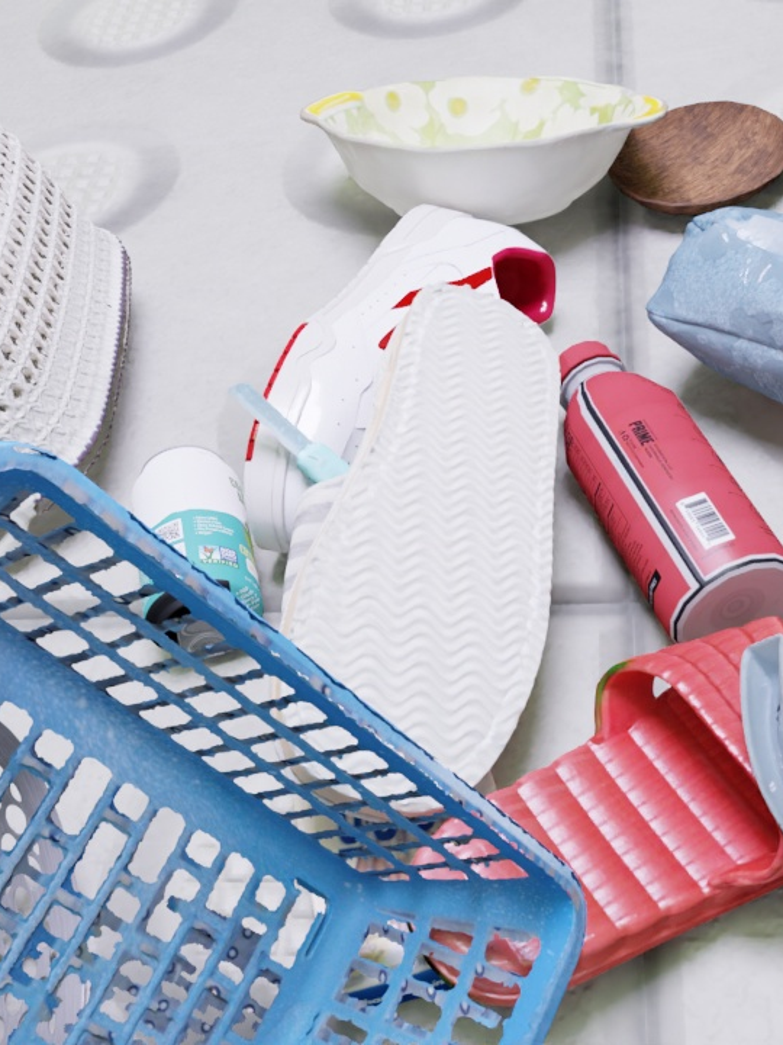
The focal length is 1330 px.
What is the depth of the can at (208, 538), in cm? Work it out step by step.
Opposite edges: (174, 447), (214, 655)
Real size across the line of sight ≈ 10.1 cm
Size in pixels = √((214 − 174)² + (655 − 447)²) = 212 px
Distance = focal length × real size / size in pixels = 1330 × 10.1 / 212 = 63.4 cm
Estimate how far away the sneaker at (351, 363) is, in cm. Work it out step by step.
Opposite edges: (247, 521), (550, 255)
Real size across the line of sight ≈ 20.4 cm
Size in pixels = √((550 − 247)² + (521 − 255)²) = 403 px
Distance = focal length × real size / size in pixels = 1330 × 20.4 / 403 = 67.3 cm
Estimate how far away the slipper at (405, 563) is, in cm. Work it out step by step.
Opposite edges: (490, 293), (391, 724)
Real size across the line of sight ≈ 19.1 cm
Size in pixels = √((490 − 391)² + (724 − 293)²) = 442 px
Distance = focal length × real size / size in pixels = 1330 × 19.1 / 442 = 57.5 cm
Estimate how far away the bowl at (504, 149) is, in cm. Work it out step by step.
Opposite edges: (300, 113), (664, 113)
Real size across the line of sight ≈ 21.7 cm
Size in pixels = 664 − 300 = 364 px
Distance = focal length × real size / size in pixels = 1330 × 21.7 / 364 = 79.3 cm
